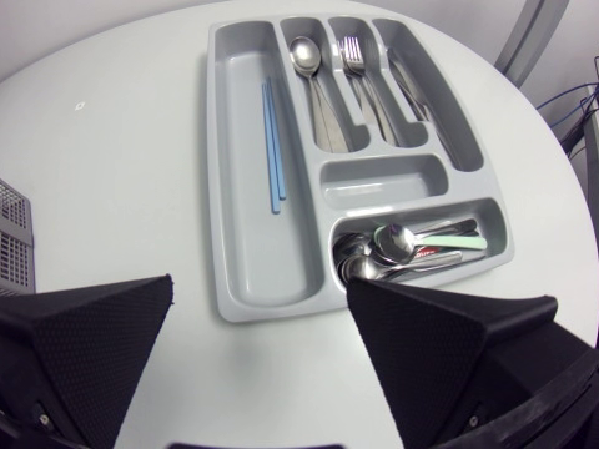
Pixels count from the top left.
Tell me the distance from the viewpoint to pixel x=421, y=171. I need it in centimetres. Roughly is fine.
27 centimetres
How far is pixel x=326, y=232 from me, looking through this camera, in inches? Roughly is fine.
9 inches
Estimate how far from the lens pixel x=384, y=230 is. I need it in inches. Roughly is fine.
10 inches
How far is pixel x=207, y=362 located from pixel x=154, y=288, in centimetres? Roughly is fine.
17 centimetres
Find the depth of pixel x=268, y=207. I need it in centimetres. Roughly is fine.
27 centimetres
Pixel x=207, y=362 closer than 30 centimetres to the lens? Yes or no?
Yes
